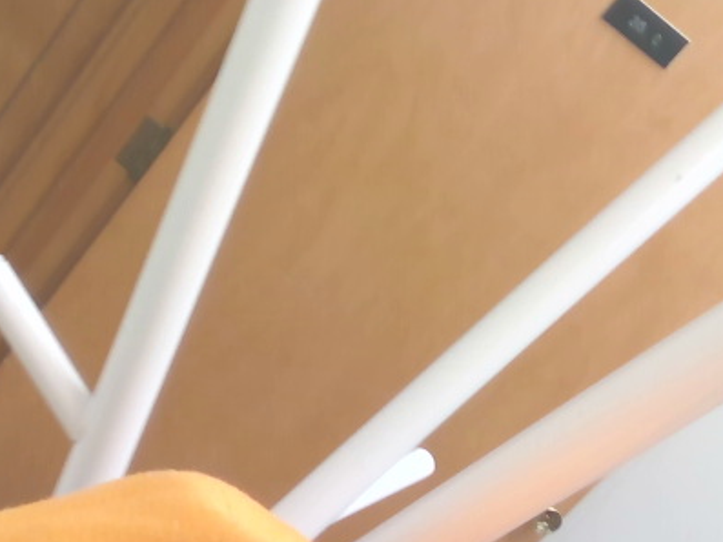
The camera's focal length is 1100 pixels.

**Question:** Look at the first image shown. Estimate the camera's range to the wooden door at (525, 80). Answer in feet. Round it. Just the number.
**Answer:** 5

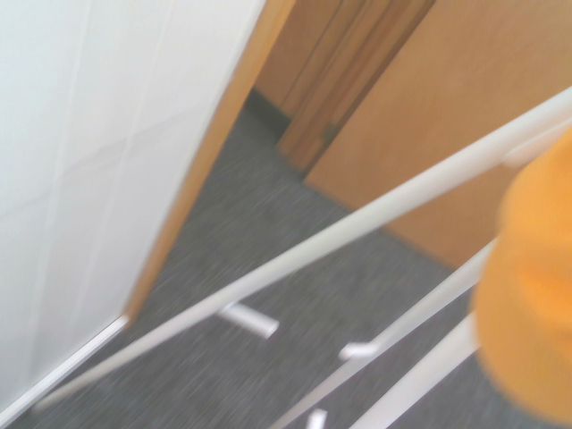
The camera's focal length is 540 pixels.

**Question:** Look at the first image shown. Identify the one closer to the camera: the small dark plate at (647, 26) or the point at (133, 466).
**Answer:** small dark plate at (647, 26)

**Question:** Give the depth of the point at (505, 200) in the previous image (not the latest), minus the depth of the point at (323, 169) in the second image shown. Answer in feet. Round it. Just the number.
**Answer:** -1

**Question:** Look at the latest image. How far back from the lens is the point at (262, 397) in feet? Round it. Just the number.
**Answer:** 5

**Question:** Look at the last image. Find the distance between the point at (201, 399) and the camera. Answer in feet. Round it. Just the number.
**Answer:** 5

